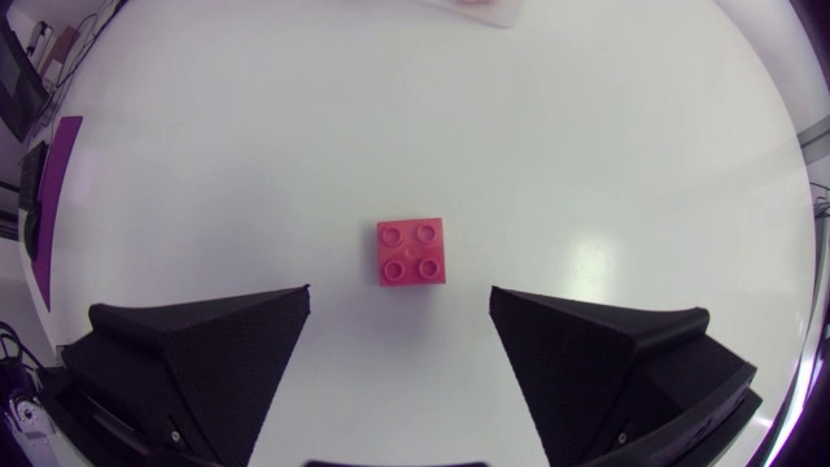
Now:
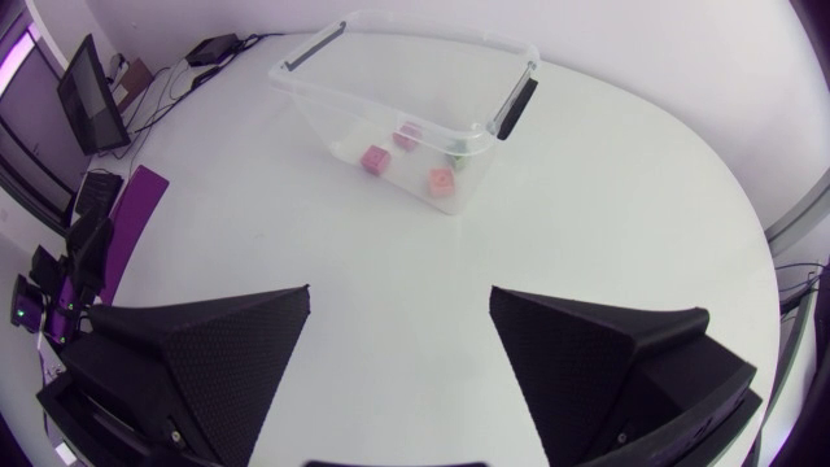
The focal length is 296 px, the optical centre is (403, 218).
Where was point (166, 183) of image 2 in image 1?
[80, 120]
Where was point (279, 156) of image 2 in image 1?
[205, 17]
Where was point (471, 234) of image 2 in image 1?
[542, 54]
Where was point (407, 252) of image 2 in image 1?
[439, 83]
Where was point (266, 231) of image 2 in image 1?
[183, 115]
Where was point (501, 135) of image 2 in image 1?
out of view
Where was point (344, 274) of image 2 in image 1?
[318, 142]
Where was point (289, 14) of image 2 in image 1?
out of view
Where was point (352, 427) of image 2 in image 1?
[390, 445]
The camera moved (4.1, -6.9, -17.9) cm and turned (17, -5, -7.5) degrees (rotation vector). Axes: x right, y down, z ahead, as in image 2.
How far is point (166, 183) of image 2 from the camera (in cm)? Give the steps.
In image 1: (80, 120)
Lens distortion: too large to triangulate
Estimated depth ≈ 50.8 cm
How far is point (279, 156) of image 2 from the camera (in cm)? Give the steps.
In image 1: (205, 17)
Lens distortion: too large to triangulate
Estimated depth ≈ 47.7 cm
